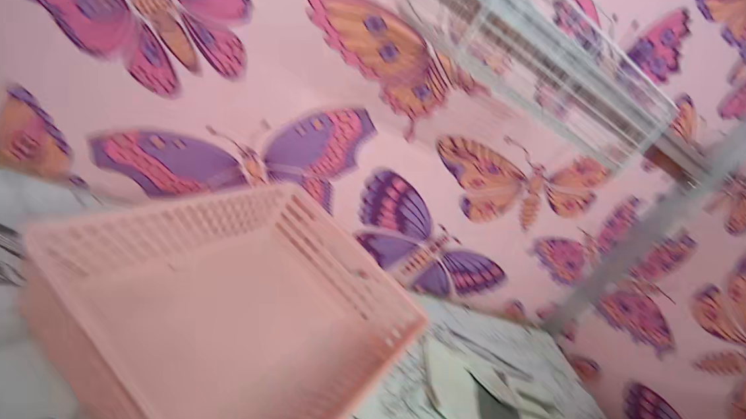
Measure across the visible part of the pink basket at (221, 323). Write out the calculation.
Physical size ≈ 33.4 cm
Edge pixels: (89, 415), (347, 234)
Size in the image = sqrt((347 - 89)^2 + (415 - 234)^2) = 315 px
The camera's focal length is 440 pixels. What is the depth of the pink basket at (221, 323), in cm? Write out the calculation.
Distance = focal length * physical size / size in the image = 440 * 33.4 / 315 = 46.7 cm
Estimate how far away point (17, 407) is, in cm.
30.6
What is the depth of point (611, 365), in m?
0.868
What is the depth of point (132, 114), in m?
0.467
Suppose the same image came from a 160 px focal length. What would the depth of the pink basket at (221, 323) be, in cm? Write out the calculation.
Distance = focal length * physical size / size in the image = 160 * 33.4 / 315 = 17.0 cm
